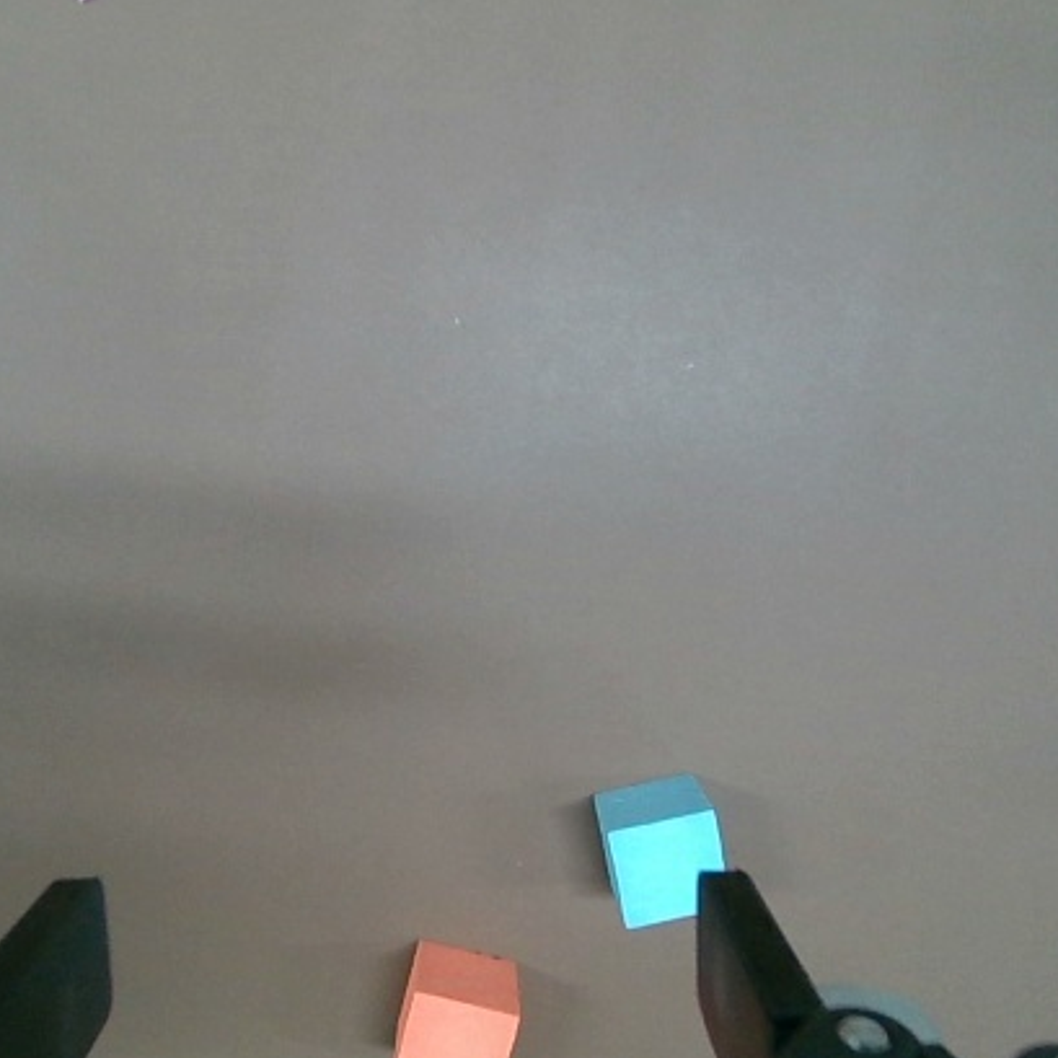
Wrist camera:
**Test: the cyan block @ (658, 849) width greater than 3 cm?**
Yes.

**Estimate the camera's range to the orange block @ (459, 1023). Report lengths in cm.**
56.5

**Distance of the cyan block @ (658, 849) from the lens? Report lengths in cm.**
55.2

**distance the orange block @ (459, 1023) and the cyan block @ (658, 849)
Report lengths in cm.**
15.1

